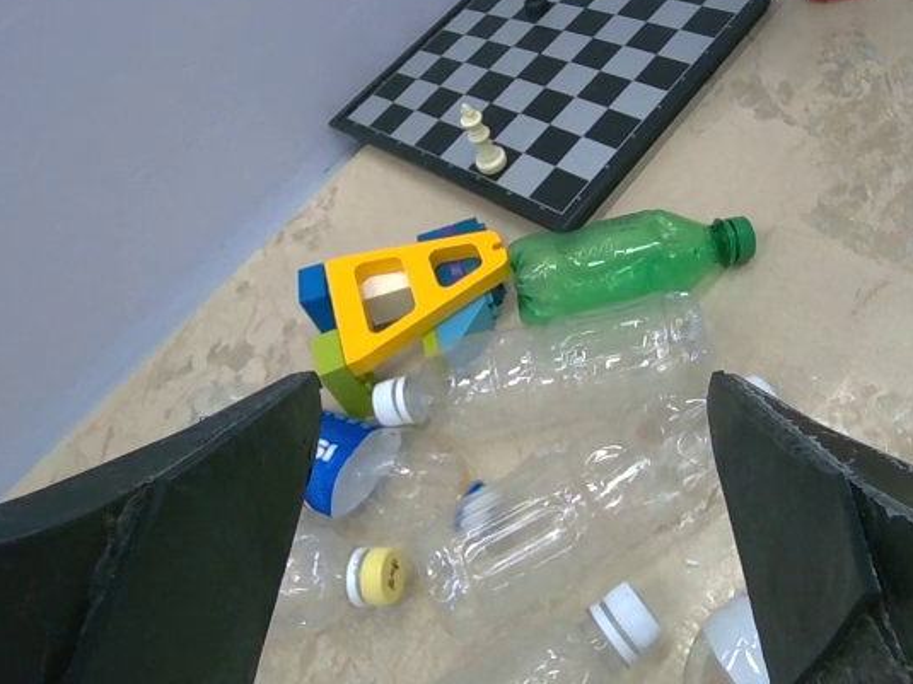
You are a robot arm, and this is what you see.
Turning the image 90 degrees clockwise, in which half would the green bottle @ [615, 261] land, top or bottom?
bottom
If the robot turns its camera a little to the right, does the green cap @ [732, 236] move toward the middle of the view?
yes
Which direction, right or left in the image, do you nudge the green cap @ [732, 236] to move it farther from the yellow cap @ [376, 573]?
right
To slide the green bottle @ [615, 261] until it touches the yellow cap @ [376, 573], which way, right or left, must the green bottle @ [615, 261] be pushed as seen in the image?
left
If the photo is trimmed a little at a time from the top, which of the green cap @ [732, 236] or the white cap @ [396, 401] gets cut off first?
the green cap
